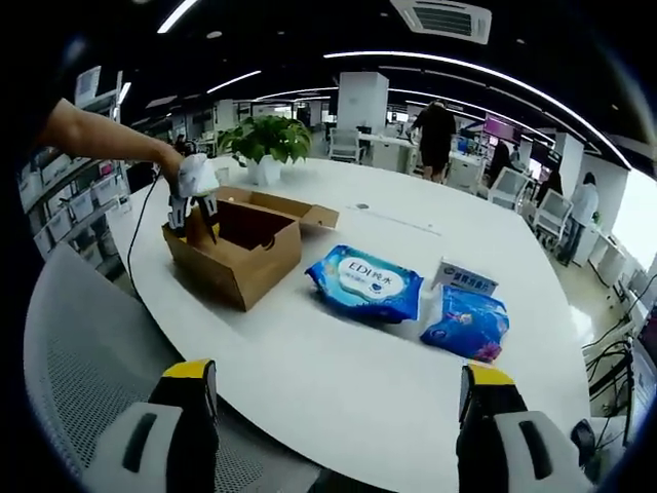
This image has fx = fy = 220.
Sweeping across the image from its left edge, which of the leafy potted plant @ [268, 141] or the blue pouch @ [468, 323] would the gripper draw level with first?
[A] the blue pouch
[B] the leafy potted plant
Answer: [B]
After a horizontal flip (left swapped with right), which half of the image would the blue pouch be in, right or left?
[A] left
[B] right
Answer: [A]
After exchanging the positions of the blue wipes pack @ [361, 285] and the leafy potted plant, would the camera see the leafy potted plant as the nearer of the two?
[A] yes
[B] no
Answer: [A]
